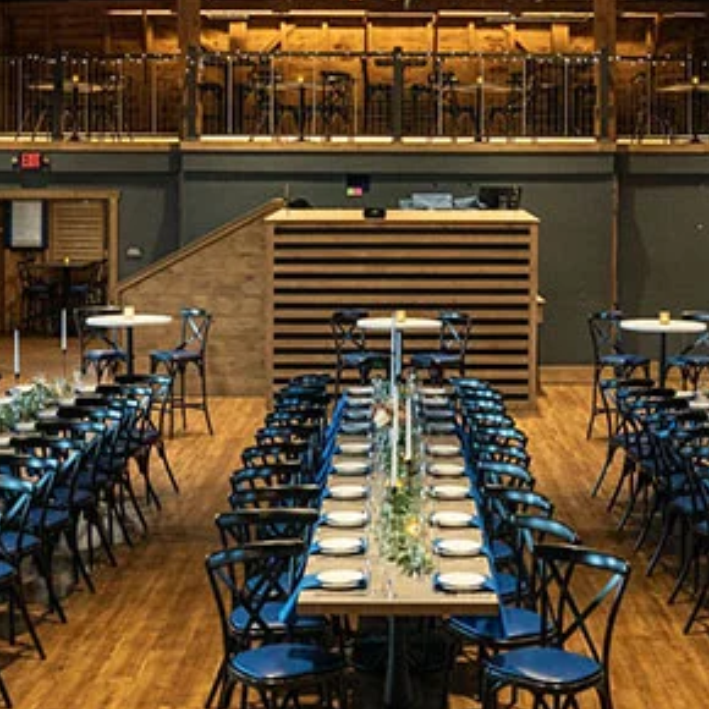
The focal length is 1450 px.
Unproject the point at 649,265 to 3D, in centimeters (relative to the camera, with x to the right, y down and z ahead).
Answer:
(345, -105, 1693)

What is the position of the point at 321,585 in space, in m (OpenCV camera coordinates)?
(-0.13, 0.89, 5.80)

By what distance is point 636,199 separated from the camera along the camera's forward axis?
16.8 m

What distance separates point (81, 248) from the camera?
21.9 metres

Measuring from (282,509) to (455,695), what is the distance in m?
1.18

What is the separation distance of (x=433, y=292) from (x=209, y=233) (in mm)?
3056

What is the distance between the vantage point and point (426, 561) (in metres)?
6.08

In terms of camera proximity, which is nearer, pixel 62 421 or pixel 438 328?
pixel 62 421

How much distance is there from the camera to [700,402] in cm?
1034

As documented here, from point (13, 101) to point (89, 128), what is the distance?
257cm

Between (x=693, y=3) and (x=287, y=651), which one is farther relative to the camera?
(x=693, y=3)

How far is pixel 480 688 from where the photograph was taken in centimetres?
660

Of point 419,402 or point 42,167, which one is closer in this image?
point 419,402

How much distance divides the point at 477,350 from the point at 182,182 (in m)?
4.23

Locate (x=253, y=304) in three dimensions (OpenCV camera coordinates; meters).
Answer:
(-1.09, -0.55, 15.76)

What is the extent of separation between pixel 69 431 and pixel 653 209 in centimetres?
964

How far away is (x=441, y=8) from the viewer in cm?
2068

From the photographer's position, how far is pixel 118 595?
866 centimetres

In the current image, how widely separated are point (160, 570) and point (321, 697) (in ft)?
8.82

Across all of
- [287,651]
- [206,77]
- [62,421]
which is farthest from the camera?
[206,77]

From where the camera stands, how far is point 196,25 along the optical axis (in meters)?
17.5

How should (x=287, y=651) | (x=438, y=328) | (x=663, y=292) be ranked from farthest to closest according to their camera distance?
1. (x=663, y=292)
2. (x=438, y=328)
3. (x=287, y=651)

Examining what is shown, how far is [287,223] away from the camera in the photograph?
1484cm
